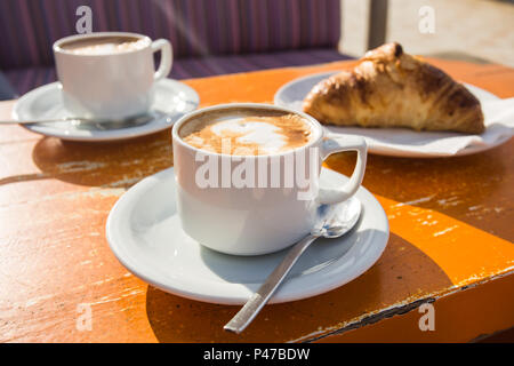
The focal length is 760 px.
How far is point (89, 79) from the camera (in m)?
0.602
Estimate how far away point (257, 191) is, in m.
0.419
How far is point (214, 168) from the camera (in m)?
0.414
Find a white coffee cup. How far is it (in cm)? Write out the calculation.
Position in the image: (258, 204)
Edges: (178, 204), (363, 169)
Apparent span = √((363 − 178)² + (204 − 169)²) = 188 px
Real span ≈ 10.6 cm
Distance from the camera = focal length × real span ÷ apparent span = 760 × 10.6 ÷ 188 = 42.9 cm
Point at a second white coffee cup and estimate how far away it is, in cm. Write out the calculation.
Position in the image: (110, 76)
Edges: (61, 82), (170, 66)
Apparent span = √((170 − 61)² + (82 − 66)²) = 110 px
Real span ≈ 8.8 cm
Distance from the camera = focal length × real span ÷ apparent span = 760 × 8.8 ÷ 110 = 60.8 cm
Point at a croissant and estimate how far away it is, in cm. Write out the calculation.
Position in the image: (394, 96)
Edges: (312, 89), (479, 103)
Apparent span = √((479 − 312)² + (103 − 89)²) = 168 px
Real span ≈ 13.7 cm
Distance from the camera = focal length × real span ÷ apparent span = 760 × 13.7 ÷ 168 = 62.0 cm
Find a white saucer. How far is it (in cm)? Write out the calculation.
Position in the image: (230, 273)
Edges: (109, 241), (378, 257)
Apparent span = √((378 − 109)² + (257 − 241)²) = 269 px
Real span ≈ 15.3 cm
Distance from the camera = focal length × real span ÷ apparent span = 760 × 15.3 ÷ 269 = 43.2 cm
